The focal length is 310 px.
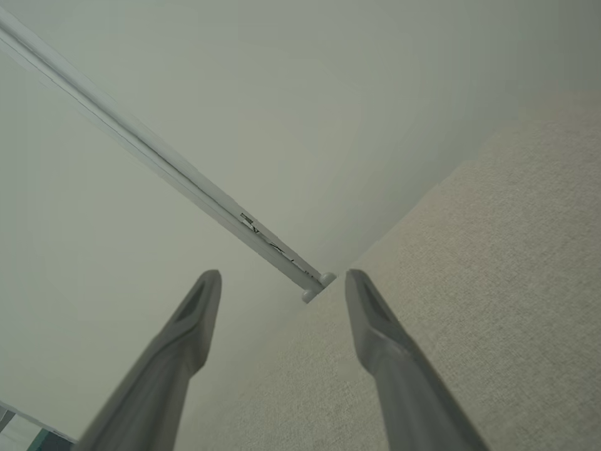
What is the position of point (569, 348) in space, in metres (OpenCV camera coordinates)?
(0.155, 0.071, 0.177)

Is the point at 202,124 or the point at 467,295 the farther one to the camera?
the point at 202,124

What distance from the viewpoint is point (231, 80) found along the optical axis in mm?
646

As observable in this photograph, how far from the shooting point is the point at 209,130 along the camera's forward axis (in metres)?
0.674

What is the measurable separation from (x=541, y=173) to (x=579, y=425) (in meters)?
0.226

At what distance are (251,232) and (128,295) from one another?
38.4cm

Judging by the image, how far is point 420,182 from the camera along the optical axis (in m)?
0.739

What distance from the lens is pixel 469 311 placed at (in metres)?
0.245

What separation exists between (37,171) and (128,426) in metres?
0.861

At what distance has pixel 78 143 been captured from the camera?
0.661 meters

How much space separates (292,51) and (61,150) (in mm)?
546

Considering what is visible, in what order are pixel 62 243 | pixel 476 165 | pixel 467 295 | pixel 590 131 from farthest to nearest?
pixel 62 243, pixel 476 165, pixel 590 131, pixel 467 295

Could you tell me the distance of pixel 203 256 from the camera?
76.8 cm

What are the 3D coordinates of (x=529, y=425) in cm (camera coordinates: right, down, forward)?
(12.5, 10.9, 16.3)

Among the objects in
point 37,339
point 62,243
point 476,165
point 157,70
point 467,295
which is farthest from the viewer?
point 37,339

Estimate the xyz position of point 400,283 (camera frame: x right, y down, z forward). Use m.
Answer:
(0.106, 0.063, 0.333)

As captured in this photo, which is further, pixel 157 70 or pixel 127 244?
pixel 127 244

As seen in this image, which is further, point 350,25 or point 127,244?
point 127,244

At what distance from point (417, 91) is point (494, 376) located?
618 mm

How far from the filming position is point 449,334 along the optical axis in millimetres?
242

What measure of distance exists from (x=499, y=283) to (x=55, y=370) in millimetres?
1159

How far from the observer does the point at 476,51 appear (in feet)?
2.154

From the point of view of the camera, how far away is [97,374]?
33.90 inches
